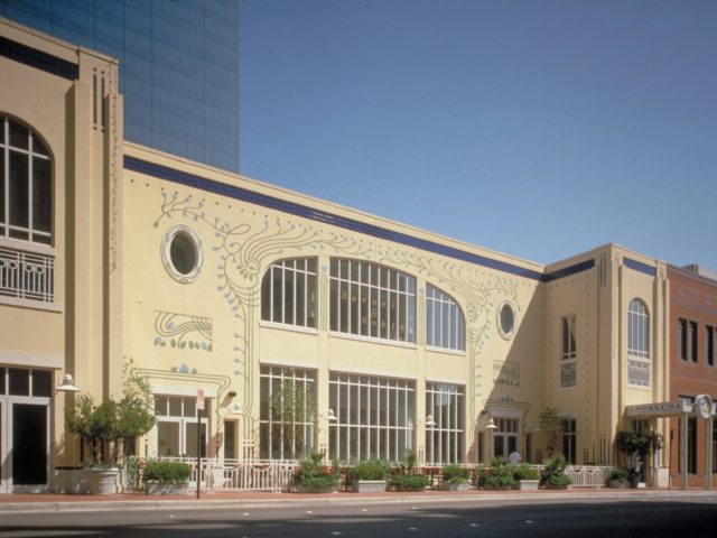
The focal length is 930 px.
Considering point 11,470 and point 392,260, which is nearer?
point 11,470

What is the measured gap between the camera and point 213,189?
30.9 meters

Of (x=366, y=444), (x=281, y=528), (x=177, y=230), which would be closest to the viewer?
(x=281, y=528)

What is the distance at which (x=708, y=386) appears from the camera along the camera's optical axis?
4856cm

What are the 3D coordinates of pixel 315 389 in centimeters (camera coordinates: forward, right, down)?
(3388, -158, 441)

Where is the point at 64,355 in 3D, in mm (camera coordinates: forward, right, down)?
(24688, -7845, 2316)

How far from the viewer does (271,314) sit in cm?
3266

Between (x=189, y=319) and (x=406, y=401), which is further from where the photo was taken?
(x=406, y=401)

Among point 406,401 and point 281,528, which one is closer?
point 281,528

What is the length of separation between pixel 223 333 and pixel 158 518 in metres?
12.5

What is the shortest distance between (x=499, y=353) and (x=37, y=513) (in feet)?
86.9

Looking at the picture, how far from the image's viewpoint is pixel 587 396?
42781 millimetres

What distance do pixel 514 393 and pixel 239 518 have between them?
84.9ft

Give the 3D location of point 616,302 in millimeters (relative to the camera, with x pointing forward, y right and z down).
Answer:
(42750, 11929, 1527)

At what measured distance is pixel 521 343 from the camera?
43.7 m

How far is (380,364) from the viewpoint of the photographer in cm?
3653

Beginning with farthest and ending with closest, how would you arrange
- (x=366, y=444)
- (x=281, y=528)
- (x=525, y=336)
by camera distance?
(x=525, y=336), (x=366, y=444), (x=281, y=528)

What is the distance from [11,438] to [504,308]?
82.8 feet

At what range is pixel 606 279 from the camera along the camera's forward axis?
42812 mm

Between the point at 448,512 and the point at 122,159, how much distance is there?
13.7 metres

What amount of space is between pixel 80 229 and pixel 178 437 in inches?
307

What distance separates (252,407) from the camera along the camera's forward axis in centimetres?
3130

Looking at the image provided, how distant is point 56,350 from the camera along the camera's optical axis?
24562 millimetres
